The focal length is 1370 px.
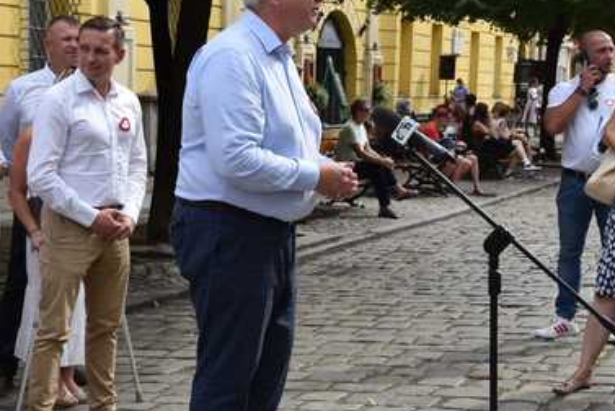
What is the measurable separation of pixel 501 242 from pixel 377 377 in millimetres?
3021

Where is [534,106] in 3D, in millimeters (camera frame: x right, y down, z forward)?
(6678, -2905, 40391)

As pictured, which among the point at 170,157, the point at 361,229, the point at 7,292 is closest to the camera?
the point at 7,292

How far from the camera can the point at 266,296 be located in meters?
4.46

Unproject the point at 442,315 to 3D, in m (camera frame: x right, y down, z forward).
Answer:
(0.95, 0.77, 9.55)

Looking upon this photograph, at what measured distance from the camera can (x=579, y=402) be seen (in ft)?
22.1

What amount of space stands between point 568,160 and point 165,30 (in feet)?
18.0

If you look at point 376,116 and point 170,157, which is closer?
point 376,116

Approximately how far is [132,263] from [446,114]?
14.0 metres

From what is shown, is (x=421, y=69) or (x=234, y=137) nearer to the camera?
(x=234, y=137)

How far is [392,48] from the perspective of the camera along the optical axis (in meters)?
38.1

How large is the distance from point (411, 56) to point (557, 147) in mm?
7382

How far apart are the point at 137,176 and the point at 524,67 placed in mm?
38170

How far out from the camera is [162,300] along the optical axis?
1006cm

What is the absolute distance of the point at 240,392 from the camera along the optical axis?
14.7ft

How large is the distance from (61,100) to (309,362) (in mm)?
2620

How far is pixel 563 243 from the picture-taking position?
8.58 m

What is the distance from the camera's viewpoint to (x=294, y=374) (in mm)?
7471

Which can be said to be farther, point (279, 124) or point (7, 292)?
point (7, 292)

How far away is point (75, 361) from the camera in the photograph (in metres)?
6.60

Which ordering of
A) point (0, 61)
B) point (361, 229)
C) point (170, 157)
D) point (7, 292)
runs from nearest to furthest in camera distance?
point (7, 292), point (170, 157), point (361, 229), point (0, 61)

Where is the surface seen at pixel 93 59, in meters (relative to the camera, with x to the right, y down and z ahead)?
(-0.91, -0.62, 5.84)

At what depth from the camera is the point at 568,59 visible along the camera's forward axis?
63368mm
